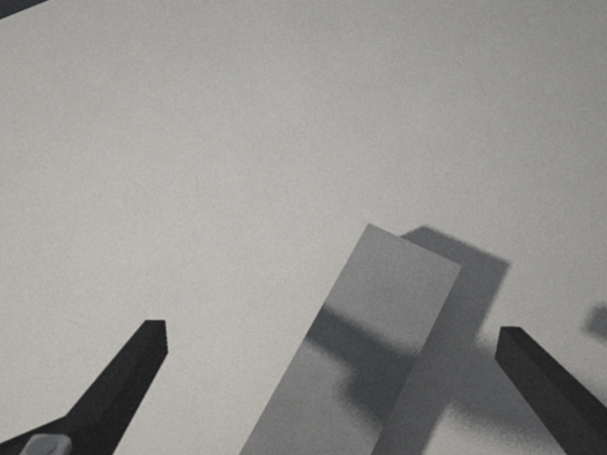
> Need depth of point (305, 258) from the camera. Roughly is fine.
0.21 metres
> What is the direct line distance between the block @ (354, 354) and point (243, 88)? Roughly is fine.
0.18 metres
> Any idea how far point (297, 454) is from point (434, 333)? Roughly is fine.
0.08 metres
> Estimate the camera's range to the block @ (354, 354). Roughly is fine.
0.15 metres
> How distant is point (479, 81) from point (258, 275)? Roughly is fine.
0.16 metres
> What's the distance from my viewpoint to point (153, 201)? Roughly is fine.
0.24 metres
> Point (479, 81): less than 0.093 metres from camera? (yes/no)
no
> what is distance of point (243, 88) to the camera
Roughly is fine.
0.25 metres
